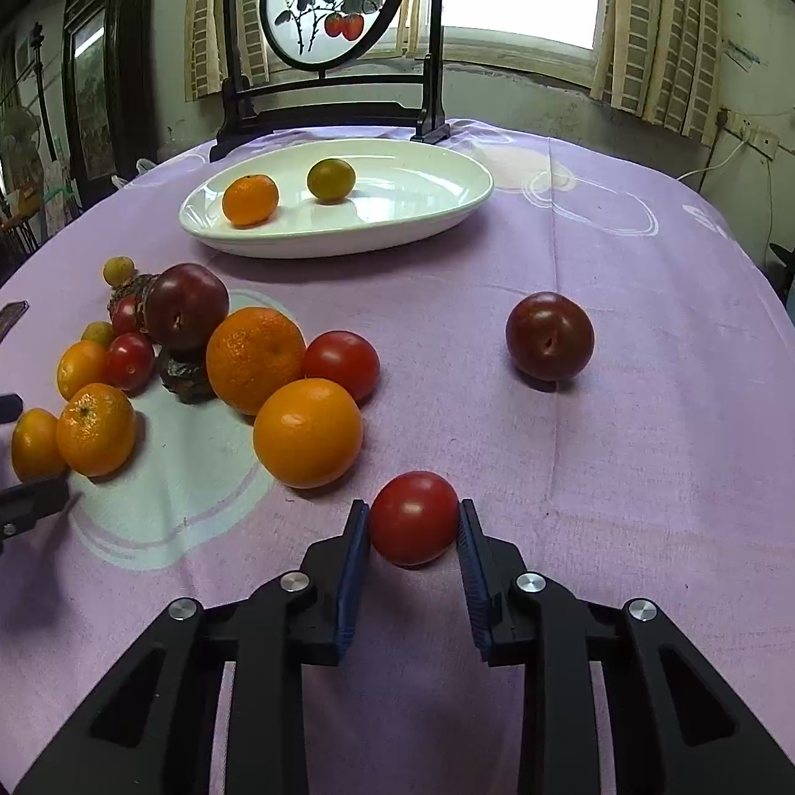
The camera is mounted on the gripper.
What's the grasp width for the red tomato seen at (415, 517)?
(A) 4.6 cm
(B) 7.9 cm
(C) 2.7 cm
(C) 2.7 cm
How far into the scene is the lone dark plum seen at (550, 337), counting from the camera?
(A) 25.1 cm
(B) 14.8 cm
(B) 14.8 cm
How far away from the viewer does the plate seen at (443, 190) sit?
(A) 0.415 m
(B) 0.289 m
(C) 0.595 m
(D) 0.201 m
(B) 0.289 m
